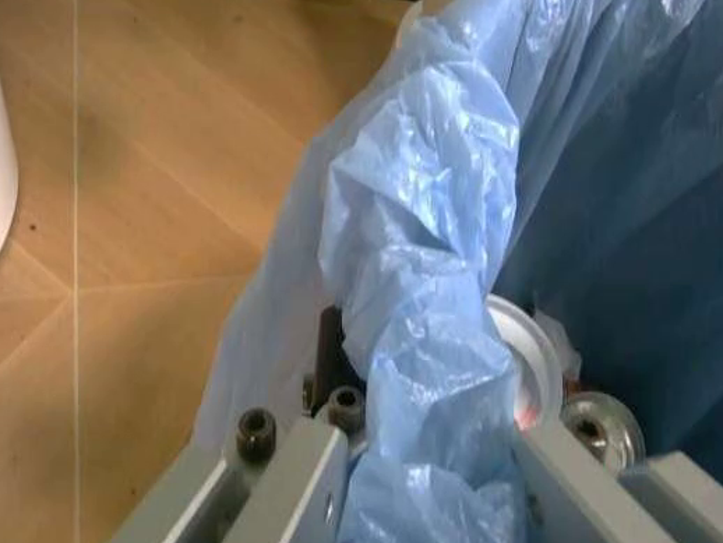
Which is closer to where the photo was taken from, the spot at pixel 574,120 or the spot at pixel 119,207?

The spot at pixel 574,120

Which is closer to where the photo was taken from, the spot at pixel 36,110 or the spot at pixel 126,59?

The spot at pixel 36,110

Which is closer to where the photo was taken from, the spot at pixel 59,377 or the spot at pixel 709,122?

The spot at pixel 709,122

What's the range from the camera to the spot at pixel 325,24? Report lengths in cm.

Around 74.0 centimetres

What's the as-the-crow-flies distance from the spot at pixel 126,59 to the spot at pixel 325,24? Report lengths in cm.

Around 31.2 centimetres

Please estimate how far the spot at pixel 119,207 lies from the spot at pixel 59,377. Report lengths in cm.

Around 14.8 centimetres

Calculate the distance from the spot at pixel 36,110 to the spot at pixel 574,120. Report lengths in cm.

Around 52.9 centimetres

